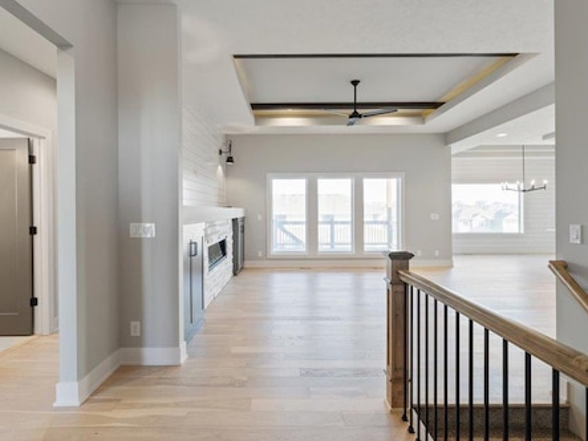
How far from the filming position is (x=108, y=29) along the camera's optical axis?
3.15 meters

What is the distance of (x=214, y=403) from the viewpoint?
2706 mm

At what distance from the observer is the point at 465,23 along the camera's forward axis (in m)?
3.68

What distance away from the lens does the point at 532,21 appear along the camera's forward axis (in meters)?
3.69

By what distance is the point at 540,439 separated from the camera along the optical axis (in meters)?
2.83

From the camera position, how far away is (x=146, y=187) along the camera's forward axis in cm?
329

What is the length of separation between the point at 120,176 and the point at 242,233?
17.8 feet

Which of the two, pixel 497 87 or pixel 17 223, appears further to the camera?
pixel 497 87

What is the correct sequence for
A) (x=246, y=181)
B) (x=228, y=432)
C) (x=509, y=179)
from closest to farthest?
(x=228, y=432) < (x=246, y=181) < (x=509, y=179)

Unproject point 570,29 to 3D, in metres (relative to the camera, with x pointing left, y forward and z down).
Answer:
(-1.78, 2.70, -1.23)

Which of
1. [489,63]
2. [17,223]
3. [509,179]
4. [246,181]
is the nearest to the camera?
[17,223]

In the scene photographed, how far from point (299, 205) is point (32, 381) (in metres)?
6.50

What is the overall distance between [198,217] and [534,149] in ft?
33.4

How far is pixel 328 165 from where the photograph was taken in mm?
8963

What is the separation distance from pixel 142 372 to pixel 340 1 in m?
3.25

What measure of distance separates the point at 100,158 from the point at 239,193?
5.92 m

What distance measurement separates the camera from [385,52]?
431cm

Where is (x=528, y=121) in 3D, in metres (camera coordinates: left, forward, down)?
(-3.57, 6.37, -1.51)

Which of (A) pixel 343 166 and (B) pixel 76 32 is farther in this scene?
(A) pixel 343 166

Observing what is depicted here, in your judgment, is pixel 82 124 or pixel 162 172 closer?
pixel 82 124

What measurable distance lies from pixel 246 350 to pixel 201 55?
9.81 ft

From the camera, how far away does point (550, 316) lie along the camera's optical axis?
477 cm

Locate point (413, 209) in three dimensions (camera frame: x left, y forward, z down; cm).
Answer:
(-256, 898, -24)
